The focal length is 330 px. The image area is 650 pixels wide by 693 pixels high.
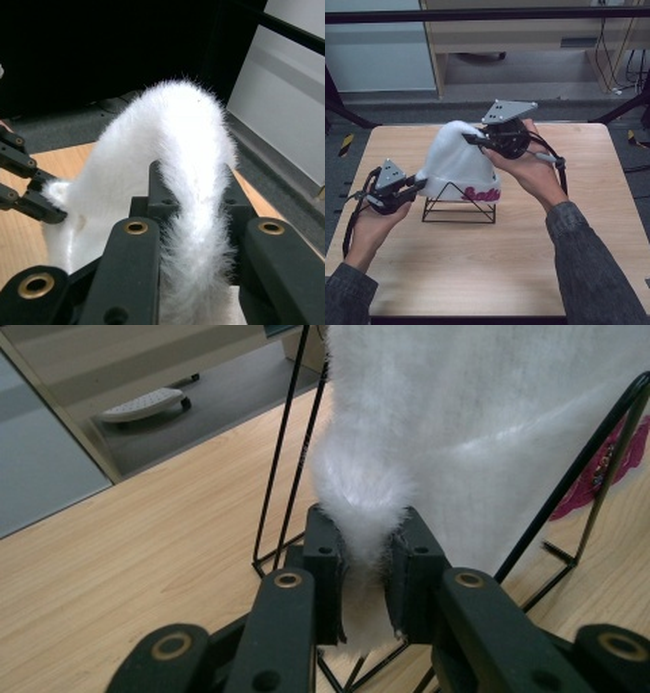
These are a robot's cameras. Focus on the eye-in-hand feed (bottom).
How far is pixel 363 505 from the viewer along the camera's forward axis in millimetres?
92

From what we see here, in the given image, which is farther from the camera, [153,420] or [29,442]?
[153,420]

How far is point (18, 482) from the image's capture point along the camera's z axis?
3.473ft

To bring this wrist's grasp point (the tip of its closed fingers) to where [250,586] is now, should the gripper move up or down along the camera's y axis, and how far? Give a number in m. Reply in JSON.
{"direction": "down", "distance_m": 0.054}

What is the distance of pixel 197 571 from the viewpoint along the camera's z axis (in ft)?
0.932

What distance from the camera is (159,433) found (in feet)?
5.186

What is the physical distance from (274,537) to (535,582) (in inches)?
8.15

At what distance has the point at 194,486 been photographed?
36.3 cm

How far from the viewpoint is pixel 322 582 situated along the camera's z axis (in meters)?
0.075

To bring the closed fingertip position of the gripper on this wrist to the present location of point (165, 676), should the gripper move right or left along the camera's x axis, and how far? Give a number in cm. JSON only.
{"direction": "left", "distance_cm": 3.3}

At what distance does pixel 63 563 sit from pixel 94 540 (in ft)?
0.103

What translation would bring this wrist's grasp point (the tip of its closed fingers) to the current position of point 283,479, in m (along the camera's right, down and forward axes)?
(-0.054, -0.039, 0.238)

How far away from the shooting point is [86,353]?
102.5 cm

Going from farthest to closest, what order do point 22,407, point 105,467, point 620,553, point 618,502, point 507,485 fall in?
point 105,467, point 22,407, point 618,502, point 620,553, point 507,485

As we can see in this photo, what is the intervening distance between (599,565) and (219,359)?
4.477 ft

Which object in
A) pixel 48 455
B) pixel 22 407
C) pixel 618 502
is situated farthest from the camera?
pixel 48 455

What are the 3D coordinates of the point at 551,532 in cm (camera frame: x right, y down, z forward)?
(18.0, 1.9, 26.3)

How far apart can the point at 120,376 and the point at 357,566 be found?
131.8 centimetres

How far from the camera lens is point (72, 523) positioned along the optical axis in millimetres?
348

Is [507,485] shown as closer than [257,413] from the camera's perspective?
Yes

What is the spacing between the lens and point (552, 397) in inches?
4.01

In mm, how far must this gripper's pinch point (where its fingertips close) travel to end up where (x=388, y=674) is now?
138

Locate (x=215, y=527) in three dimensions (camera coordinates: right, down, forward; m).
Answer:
(-0.105, 0.017, 0.318)

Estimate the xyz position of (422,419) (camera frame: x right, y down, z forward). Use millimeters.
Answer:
(29, -27, 98)

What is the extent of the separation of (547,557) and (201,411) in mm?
1713

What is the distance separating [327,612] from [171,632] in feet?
0.104
